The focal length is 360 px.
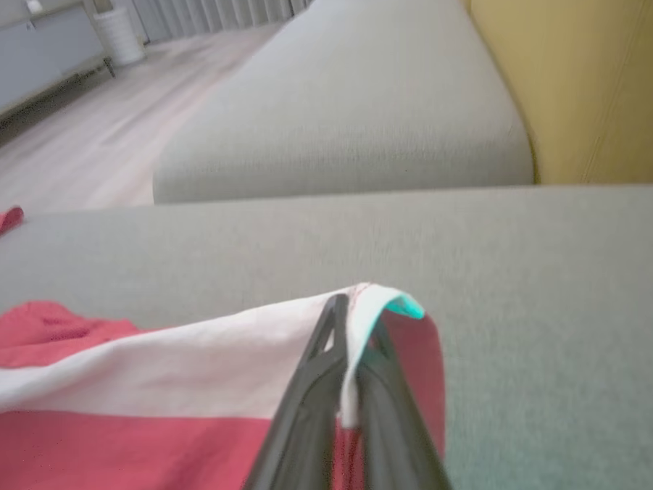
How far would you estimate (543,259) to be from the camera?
217mm

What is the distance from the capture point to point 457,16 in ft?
2.887

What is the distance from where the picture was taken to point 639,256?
0.679 ft

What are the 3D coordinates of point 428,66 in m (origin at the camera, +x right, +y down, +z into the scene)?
(0.168, -0.292, 0.598)

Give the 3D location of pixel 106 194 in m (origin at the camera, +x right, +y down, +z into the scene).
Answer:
(-0.779, -0.177, 1.317)

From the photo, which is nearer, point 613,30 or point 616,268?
point 616,268

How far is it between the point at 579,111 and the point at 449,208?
0.734 feet

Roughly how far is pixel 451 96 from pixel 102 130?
1.946m

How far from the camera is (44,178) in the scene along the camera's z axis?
1.548 metres

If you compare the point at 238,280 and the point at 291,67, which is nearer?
the point at 238,280

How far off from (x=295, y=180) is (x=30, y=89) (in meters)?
2.541

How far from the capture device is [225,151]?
52.7cm

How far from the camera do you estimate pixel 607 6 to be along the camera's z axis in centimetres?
31.3

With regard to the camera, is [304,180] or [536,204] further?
[304,180]

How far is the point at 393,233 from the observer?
0.266 metres

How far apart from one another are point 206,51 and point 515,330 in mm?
3303

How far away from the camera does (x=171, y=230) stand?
331 millimetres
